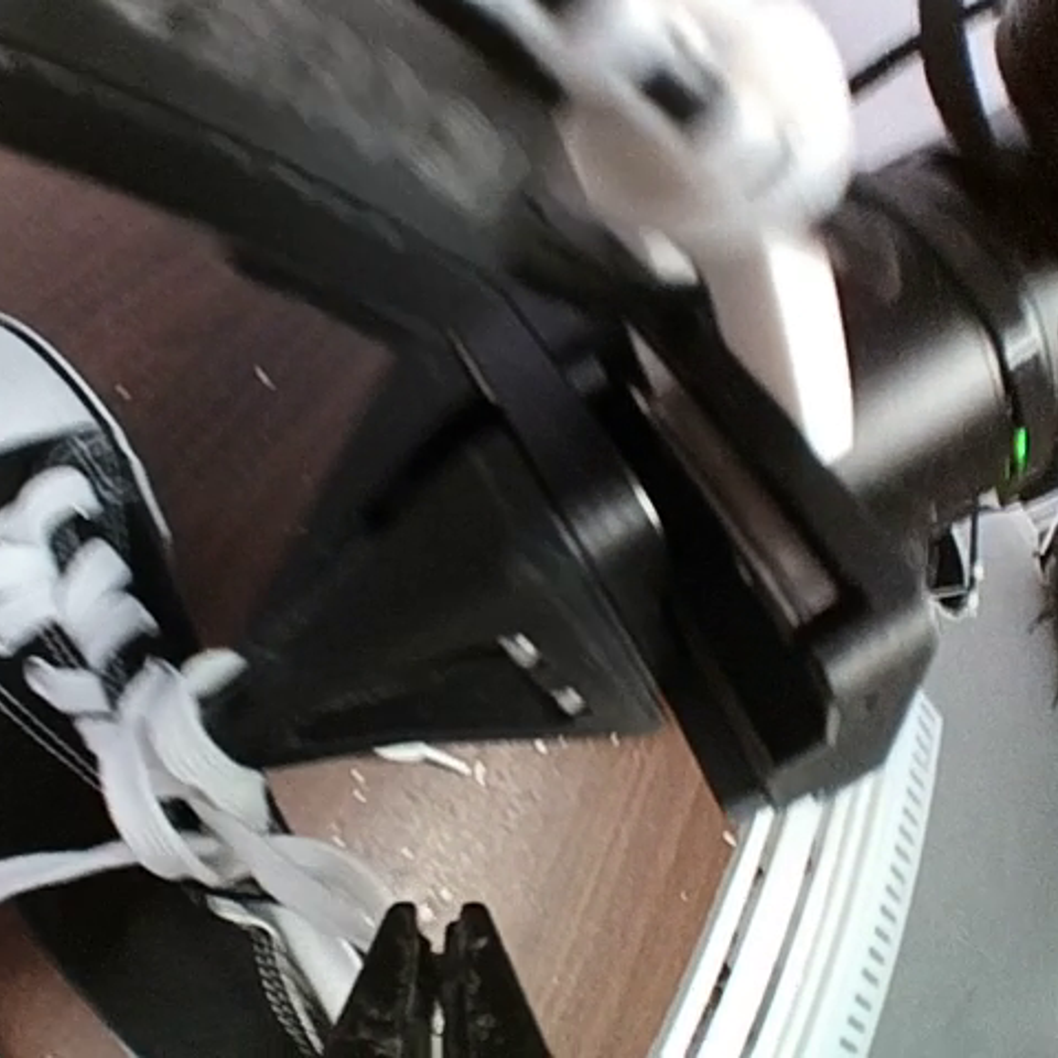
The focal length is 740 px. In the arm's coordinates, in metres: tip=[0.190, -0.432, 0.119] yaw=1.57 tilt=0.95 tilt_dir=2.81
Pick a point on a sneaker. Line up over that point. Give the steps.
Sneaker: at (29, 671)
Where the gripper would land: (352, 922)
Offset right in the picture: about -0.067 m
Offset up in the picture: about 0.047 m
Picture right, in the arm's axes = (cos(yaw), sin(yaw)) = (cos(1.57), sin(1.57)) = (0.001, 1.000)
Picture up, in the arm's axes = (-sin(yaw), cos(yaw)) = (-1.000, 0.001)
Move = offset right * picture right + offset up * picture up = -0.067 * (0.001, 1.000) + 0.047 * (-1.000, 0.001) = (-0.047, -0.067) m
Target = tip + move = (0.190, -0.432) + (-0.047, -0.067) = (0.143, -0.499) m
Length of the move = sqrt((-0.047)^2 + (-0.067)^2) = 0.082 m
Lined up before moving (within 0.02 m)? 0.082 >= 0.02, so no
